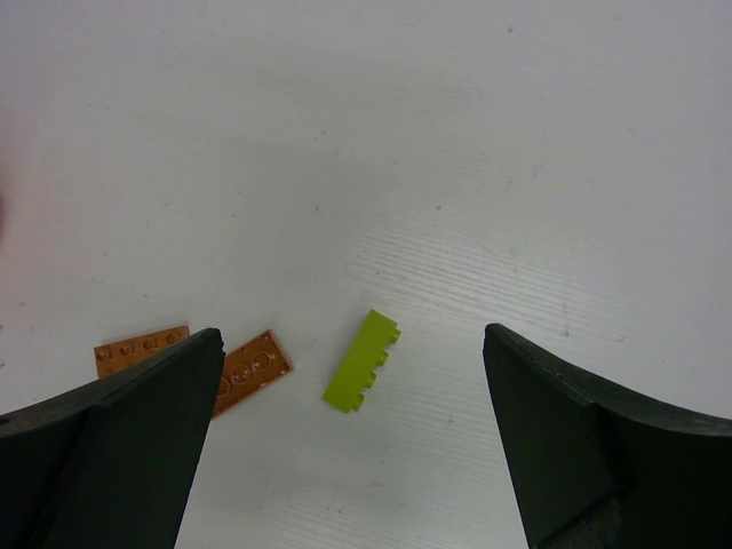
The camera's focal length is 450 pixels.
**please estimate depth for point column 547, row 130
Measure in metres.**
Point column 547, row 130 sits about 0.331 metres away.

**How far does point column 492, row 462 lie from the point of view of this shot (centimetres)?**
Maybe 29.7 centimetres.

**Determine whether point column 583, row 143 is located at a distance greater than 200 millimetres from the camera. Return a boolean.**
true

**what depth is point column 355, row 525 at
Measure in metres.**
0.293 metres.

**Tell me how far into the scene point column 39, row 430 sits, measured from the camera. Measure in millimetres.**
70 millimetres.

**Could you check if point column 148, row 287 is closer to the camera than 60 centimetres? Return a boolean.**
true

